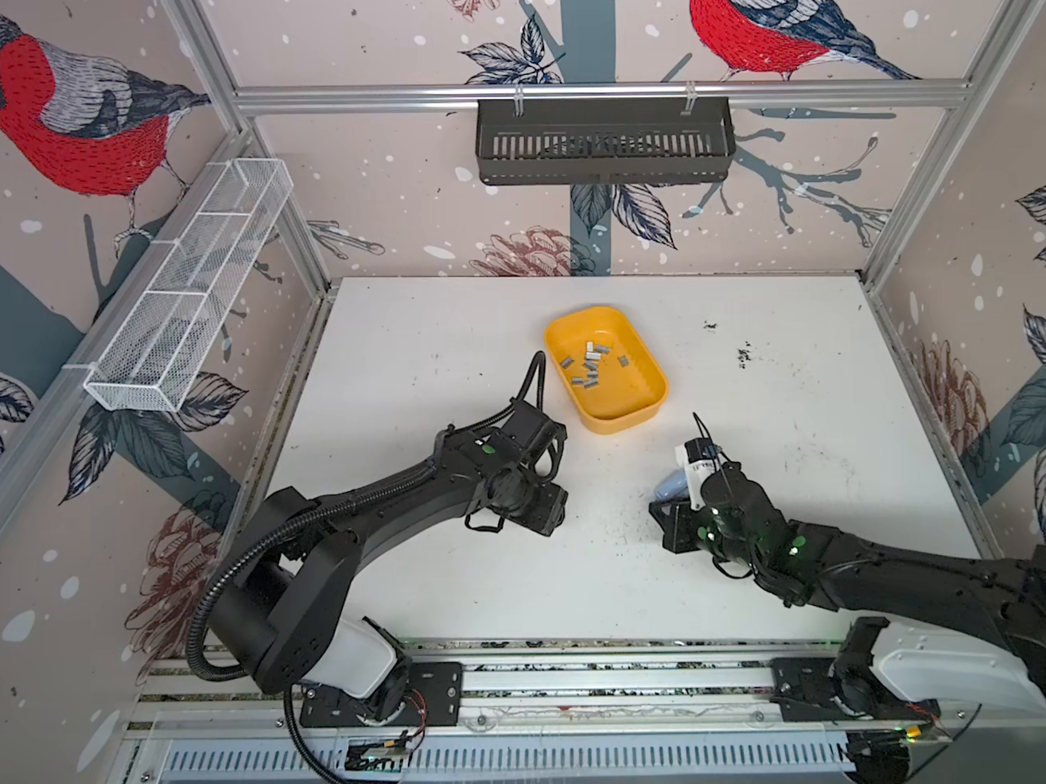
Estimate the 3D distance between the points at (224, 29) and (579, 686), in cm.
109.6
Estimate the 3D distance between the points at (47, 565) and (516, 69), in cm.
89.4
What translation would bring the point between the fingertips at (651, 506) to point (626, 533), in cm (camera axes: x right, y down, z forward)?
-3.3, 5.2, 3.3
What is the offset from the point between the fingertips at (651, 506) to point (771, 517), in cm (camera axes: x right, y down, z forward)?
11.0, -4.8, -19.3
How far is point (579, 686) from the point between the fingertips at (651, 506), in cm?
25.3
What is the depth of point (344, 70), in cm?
92.5
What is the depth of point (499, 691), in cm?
76.7
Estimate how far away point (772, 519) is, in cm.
66.2
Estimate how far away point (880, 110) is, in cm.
98.9
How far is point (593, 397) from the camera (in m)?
1.04
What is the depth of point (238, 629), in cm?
43.6
